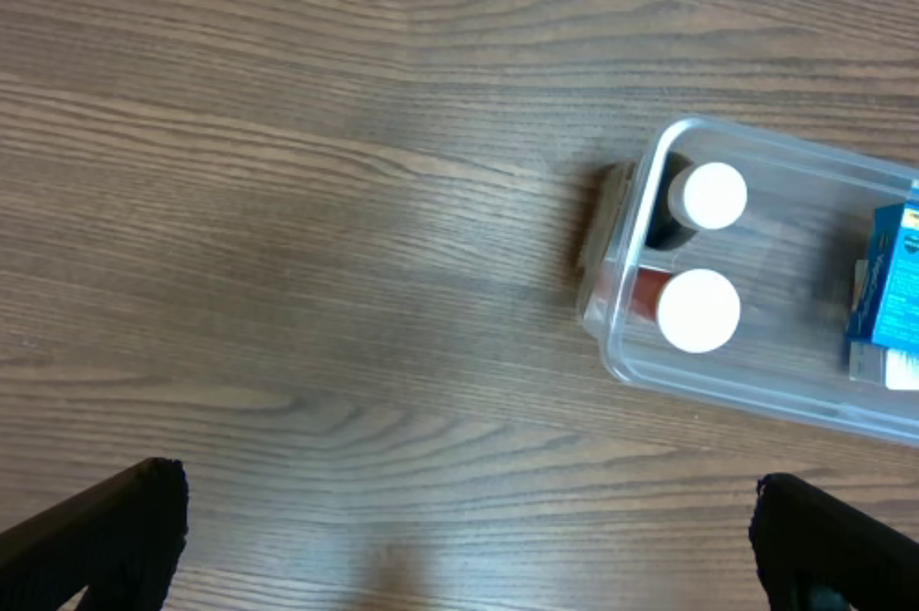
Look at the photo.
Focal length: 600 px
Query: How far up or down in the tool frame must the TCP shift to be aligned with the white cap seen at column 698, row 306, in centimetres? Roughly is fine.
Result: Move 4 centimetres down.
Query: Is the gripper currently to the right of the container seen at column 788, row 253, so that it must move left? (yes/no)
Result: No.
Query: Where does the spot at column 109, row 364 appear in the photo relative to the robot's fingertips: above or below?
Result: The spot at column 109, row 364 appears above the robot's fingertips in the photo.
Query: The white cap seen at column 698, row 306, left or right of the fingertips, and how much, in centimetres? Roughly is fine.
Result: 9 centimetres right or so.
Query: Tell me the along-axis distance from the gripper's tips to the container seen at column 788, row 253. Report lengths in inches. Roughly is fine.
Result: Roughly 11 inches ahead of the tips.
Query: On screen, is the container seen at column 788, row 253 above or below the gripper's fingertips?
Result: In the picture, the container seen at column 788, row 253 is above the gripper's fingertips.
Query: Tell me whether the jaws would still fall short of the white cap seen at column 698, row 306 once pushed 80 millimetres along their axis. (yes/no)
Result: Yes.
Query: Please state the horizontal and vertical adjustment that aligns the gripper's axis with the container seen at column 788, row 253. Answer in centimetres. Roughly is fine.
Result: Go 21 centimetres right and 8 centimetres down.
